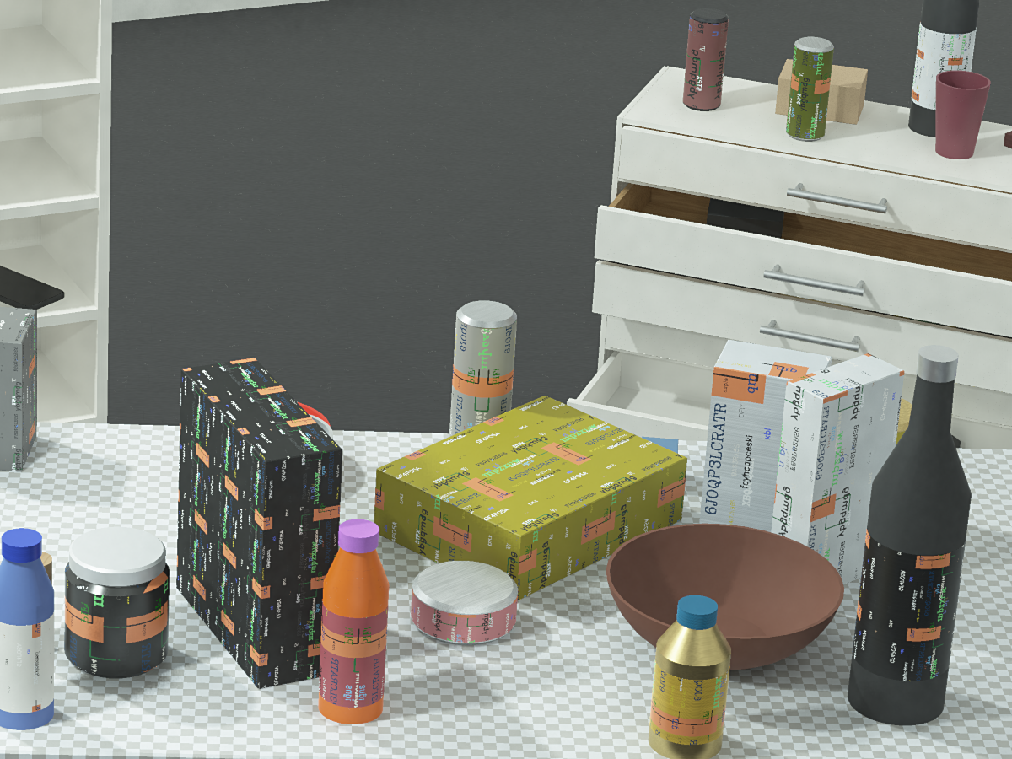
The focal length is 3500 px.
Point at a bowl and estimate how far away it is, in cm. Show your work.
Location: (732, 570)
Endpoints: (609, 559), (828, 623)
Apparent size = sqrt((828 - 609)^2 + (623 - 559)^2) = 228 px
True size: about 19.2 cm
Depth = focal length * true size / apparent size = 3500 * 19.2 / 228 = 294.7 cm
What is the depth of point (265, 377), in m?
2.75
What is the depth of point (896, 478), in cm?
264.1
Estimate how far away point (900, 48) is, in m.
6.38
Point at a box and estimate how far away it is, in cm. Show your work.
Location: (255, 518)
Endpoints: (255, 685), (262, 366)
Apparent size = sqrt((262 - 255)^2 + (685 - 366)^2) = 319 px
True size: about 25.3 cm
Depth = focal length * true size / apparent size = 3500 * 25.3 / 319 = 277.6 cm
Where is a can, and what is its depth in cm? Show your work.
Location: (464, 602)
Endpoints: (411, 602), (516, 602)
Apparent size = 516 - 411 = 105 px
True size: about 8.3 cm
Depth = focal length * true size / apparent size = 3500 * 8.3 / 105 = 276.7 cm
